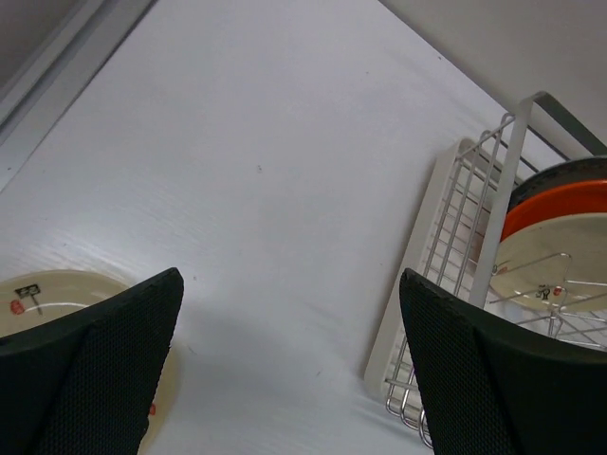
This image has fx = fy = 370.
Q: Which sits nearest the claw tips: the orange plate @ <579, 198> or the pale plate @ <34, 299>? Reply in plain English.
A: In the comparison of the orange plate @ <579, 198> and the pale plate @ <34, 299>, the gripper's nearest is the pale plate.
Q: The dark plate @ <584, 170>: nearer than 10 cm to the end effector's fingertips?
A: No
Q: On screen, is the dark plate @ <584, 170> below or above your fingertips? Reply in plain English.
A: The dark plate @ <584, 170> appears above the fingertips in the photo.
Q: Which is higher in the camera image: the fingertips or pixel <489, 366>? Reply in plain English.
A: In the camera image, the fingertips appear higher than pixel <489, 366>.
